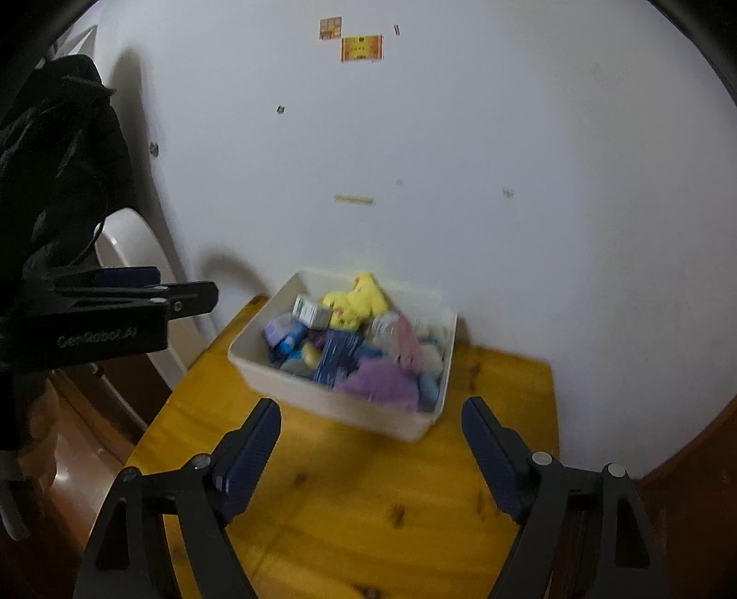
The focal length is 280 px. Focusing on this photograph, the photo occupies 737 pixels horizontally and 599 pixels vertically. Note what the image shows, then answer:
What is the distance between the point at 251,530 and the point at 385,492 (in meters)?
0.174

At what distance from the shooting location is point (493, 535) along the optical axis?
0.808ft

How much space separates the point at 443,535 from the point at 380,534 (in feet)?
0.247

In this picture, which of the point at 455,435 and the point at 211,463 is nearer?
the point at 211,463

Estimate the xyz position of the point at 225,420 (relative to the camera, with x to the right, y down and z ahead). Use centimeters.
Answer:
(-21.8, 16.0, 37.0)

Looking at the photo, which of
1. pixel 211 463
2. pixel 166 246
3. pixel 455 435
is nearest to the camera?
pixel 211 463

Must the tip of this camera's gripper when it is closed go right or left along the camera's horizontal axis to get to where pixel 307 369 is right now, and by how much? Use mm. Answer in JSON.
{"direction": "left", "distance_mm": 93}

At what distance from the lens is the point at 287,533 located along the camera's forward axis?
0.821 feet

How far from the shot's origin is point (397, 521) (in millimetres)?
272

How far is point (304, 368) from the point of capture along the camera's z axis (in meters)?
0.407

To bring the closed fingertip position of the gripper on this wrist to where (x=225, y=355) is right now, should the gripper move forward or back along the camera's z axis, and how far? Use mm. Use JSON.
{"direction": "forward", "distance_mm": 334}

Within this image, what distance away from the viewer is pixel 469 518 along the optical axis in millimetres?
270

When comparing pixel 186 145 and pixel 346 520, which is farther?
pixel 186 145

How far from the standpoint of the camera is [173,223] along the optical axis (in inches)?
21.93

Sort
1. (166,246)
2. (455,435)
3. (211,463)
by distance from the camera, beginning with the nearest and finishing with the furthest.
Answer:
(211,463) → (455,435) → (166,246)

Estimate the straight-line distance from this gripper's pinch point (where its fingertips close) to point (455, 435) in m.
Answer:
0.289

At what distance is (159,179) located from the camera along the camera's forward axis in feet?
1.590

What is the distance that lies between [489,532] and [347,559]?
174mm

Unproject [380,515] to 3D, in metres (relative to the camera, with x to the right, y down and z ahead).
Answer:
(0.012, 0.237, 0.277)

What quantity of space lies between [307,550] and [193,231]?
2.155ft

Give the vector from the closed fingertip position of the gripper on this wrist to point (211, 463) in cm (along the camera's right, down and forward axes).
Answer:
(-4.9, 0.8, -6.2)

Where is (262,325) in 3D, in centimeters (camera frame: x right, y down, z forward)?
(-17.0, 1.7, 43.0)

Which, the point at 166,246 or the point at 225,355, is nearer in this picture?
the point at 225,355

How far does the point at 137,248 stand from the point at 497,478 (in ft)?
1.590

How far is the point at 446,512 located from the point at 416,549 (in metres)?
0.061

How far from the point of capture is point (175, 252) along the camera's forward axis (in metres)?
0.620

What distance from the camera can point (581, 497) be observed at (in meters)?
0.052
